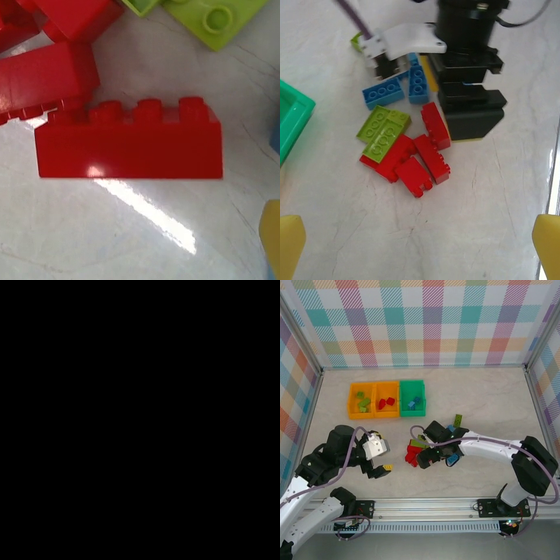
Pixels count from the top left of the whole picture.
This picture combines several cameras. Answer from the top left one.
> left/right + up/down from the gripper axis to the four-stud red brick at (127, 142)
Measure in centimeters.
right: 0.9 centimetres; up: 1.2 centimetres
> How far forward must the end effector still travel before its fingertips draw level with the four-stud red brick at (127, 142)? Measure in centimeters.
2.2 centimetres
